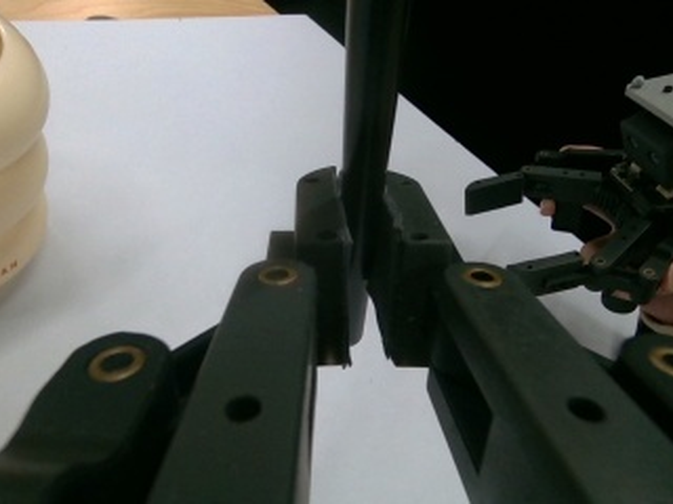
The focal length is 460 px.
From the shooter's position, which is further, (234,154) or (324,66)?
(324,66)

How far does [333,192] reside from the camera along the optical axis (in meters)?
0.103

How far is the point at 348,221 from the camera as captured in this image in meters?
0.101

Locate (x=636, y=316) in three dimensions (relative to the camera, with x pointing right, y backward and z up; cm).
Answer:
(27.1, -41.5, -5.8)

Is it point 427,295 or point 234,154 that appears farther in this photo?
point 234,154

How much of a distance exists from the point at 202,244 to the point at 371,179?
192 mm

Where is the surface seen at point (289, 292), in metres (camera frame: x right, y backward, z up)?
(-0.008, -0.074, -0.007)

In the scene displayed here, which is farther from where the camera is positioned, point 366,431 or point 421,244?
point 366,431

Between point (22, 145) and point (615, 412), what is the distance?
18.5 cm

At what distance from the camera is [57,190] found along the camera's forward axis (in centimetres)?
24.6

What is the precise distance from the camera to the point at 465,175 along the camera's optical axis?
1.540 feet

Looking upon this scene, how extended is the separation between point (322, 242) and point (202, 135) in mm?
276

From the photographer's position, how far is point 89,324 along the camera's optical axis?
20.7cm

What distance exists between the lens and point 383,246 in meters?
0.097

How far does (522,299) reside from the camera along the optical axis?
0.242 feet

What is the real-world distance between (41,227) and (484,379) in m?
0.214

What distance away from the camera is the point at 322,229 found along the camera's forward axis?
0.090 m

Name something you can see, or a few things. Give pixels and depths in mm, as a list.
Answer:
- stick (369, 127): 87 mm
